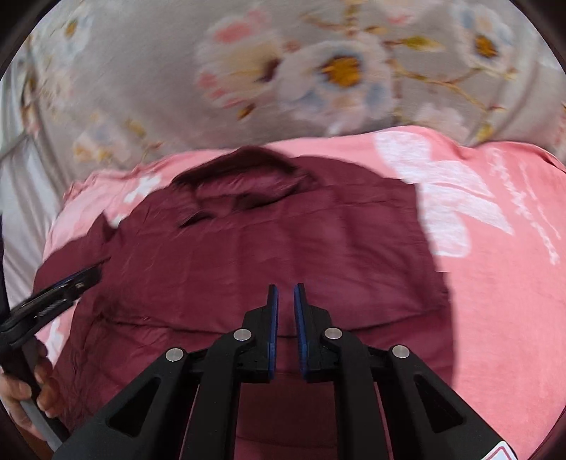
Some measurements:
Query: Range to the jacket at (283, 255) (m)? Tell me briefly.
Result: That's 0.221 meters.
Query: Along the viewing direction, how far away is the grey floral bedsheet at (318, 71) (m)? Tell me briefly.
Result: Looks like 0.285 meters.
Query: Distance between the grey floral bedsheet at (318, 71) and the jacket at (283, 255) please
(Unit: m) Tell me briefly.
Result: It comes to 0.306 meters.
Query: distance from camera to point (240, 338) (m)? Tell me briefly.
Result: It's 0.073 meters away.
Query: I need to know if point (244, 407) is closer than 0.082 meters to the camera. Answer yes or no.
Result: No.
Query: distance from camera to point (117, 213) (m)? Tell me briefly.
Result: Roughly 0.418 meters.
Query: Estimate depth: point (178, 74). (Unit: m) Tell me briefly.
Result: It's 0.289 meters away.
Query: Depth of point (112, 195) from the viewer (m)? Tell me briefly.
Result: Roughly 0.456 meters.
